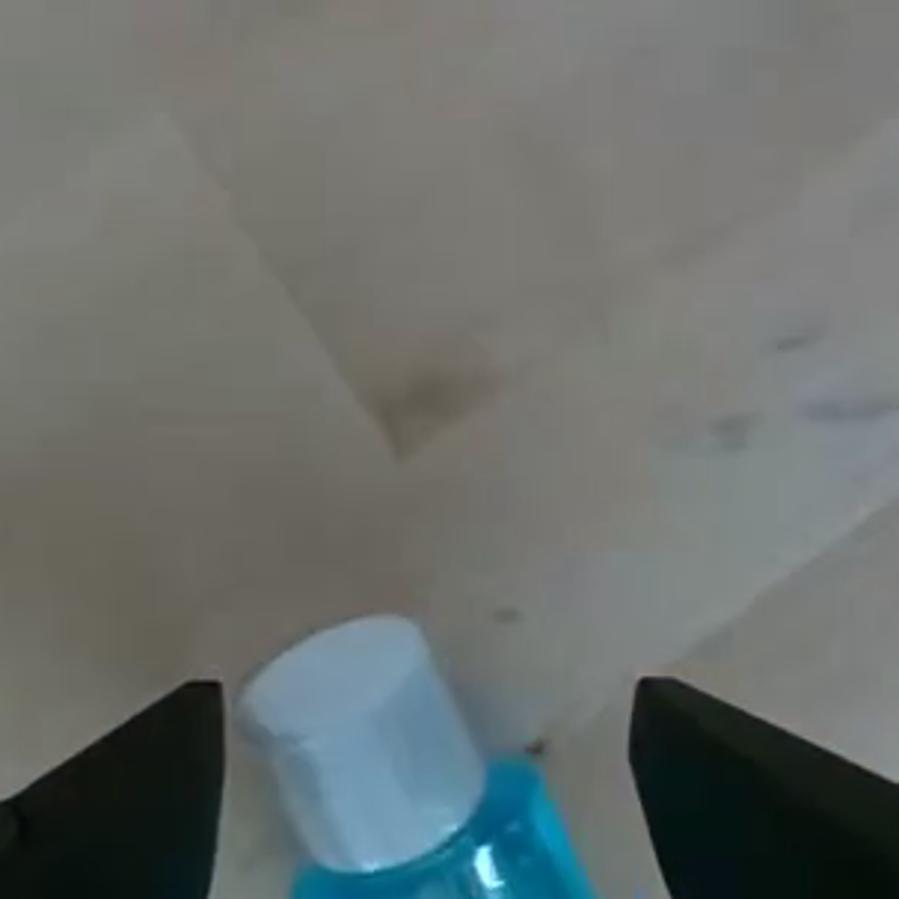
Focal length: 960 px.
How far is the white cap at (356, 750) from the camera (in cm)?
10.1
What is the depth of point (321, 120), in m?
0.102
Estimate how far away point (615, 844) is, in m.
0.137
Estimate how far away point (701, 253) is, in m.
0.115
